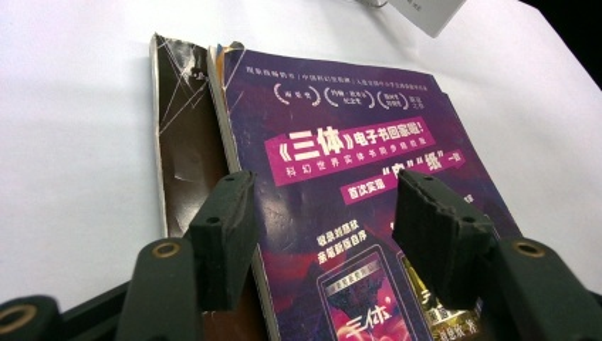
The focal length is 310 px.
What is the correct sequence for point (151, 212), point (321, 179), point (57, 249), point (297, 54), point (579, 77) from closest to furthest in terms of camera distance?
point (57, 249) → point (151, 212) → point (321, 179) → point (297, 54) → point (579, 77)

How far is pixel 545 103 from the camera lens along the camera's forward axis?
0.402m

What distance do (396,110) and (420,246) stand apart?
0.147m

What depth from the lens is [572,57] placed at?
0.557 meters

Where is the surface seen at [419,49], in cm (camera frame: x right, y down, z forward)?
(12.3, -12.6, 31.6)

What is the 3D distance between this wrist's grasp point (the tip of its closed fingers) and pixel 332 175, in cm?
5.1

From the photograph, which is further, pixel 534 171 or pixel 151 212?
pixel 534 171

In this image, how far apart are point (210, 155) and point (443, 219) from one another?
115mm

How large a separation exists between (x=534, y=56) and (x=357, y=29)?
14.45 inches

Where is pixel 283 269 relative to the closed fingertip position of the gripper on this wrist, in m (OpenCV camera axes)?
(-0.017, 0.034, 0.015)

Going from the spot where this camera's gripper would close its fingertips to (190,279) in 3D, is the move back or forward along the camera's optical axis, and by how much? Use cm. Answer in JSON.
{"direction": "back", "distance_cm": 5.6}

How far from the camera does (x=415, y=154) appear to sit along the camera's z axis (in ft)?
0.663

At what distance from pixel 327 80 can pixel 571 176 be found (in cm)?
31.9

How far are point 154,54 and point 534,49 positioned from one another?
1.883 ft

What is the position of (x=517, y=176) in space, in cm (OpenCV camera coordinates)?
(20.2, 0.6, 28.4)

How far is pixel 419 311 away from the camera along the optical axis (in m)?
0.148

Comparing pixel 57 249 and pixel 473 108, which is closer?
pixel 57 249

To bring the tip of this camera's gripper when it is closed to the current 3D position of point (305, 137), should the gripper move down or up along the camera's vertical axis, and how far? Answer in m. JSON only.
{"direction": "up", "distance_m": 0.026}

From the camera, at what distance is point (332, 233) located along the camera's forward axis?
148 millimetres

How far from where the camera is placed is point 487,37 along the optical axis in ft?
1.375

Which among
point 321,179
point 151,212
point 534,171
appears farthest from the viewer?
point 534,171

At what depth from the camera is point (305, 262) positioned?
0.135 metres

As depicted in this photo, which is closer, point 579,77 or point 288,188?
point 288,188

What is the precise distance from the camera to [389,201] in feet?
0.569

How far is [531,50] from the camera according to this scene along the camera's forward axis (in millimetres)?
476

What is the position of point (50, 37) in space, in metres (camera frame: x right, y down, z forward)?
(-0.125, -0.067, 0.153)

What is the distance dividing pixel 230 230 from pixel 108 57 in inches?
5.68
